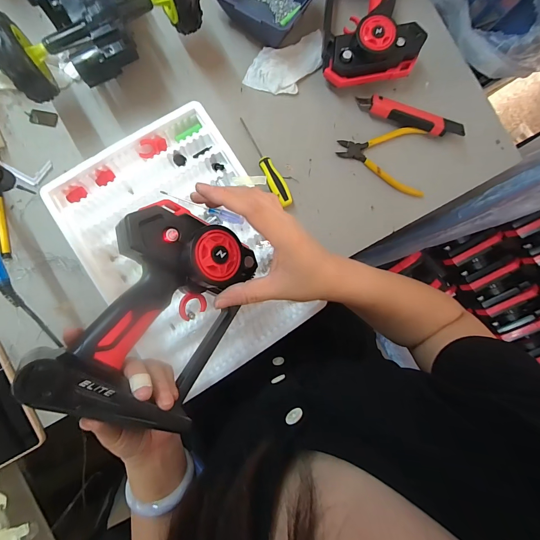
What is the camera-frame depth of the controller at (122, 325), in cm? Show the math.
Edge pixels: (183, 213), (96, 420)
Physical span across the line of sight ≈ 19.0 cm
Apparent span = √((183 - 96)² + (420 - 213)²) = 225 px
Focal length ≈ 300 px
Depth = focal length × physical span / apparent span = 300 × 19.0 / 225 = 25.3 cm
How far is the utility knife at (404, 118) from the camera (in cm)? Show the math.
Edge pixels: (356, 99), (464, 136)
Physical span across the line of sight ≈ 17.8 cm
Apparent span = √((464 - 356)² + (136 - 99)²) = 114 px
Depth = focal length × physical span / apparent span = 300 × 17.8 / 114 = 46.8 cm
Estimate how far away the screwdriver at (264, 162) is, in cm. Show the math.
Edge pixels: (240, 121), (292, 197)
Physical span across the line of sight ≈ 13.9 cm
Apparent span = √((292 - 240)² + (197 - 121)²) = 92 px
Depth = focal length × physical span / apparent span = 300 × 13.9 / 92 = 45.3 cm
